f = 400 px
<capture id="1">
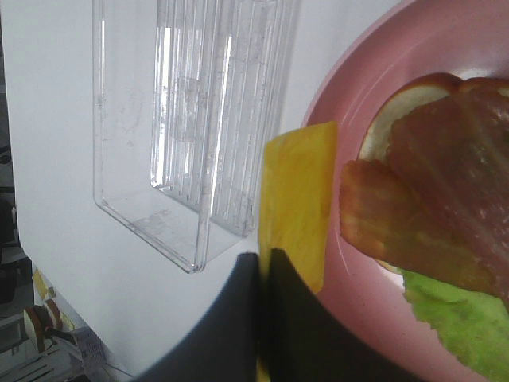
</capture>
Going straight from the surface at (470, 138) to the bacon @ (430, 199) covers three centimetres.
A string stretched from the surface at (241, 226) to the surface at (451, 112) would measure seventeen centimetres.
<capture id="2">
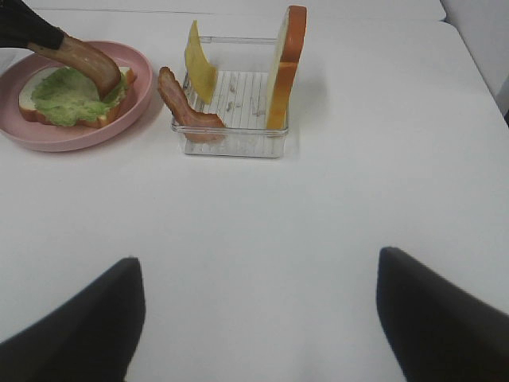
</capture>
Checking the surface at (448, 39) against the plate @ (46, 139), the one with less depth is the plate @ (46, 139).
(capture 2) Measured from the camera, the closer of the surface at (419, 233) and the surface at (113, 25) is the surface at (419, 233).
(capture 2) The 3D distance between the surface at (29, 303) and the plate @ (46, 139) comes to twenty-one centimetres.
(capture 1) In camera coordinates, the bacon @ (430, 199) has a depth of seventeen centimetres.
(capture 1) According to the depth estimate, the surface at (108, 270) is forty-six centimetres from the camera.
